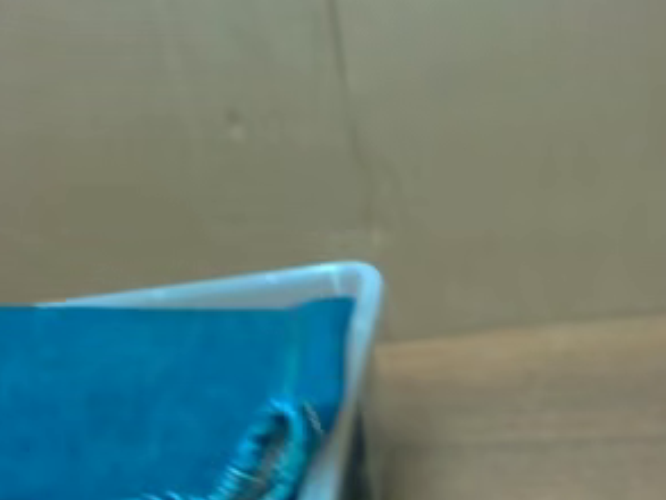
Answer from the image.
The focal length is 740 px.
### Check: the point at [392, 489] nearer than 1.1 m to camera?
Yes

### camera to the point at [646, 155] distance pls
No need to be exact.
57 cm

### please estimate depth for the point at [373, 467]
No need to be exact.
45 cm

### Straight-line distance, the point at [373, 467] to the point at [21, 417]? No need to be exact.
20 cm

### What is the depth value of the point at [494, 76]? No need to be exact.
57 cm

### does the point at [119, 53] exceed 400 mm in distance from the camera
Yes

